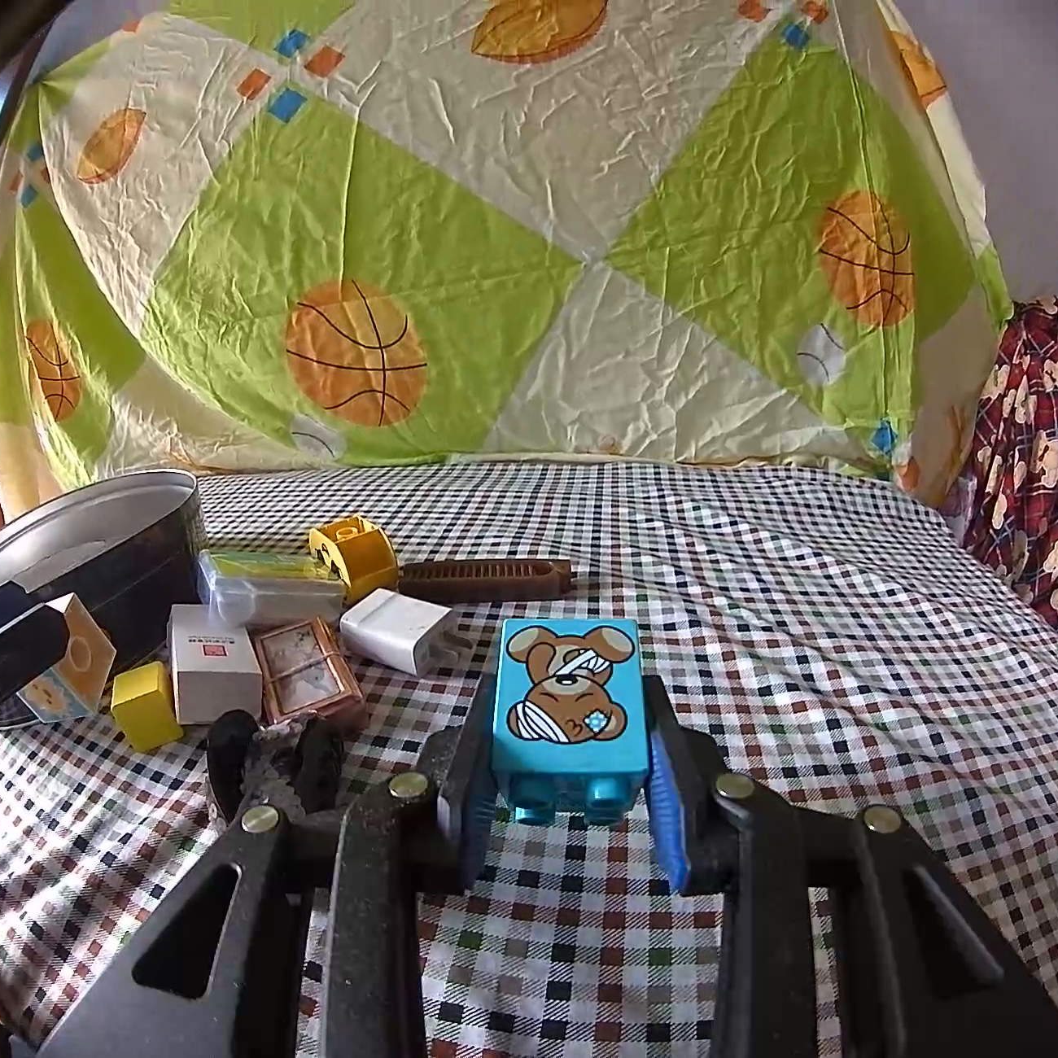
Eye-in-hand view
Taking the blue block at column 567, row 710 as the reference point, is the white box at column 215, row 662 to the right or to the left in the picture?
left

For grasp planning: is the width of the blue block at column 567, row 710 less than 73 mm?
yes

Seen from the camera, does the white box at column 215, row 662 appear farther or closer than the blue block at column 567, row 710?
farther

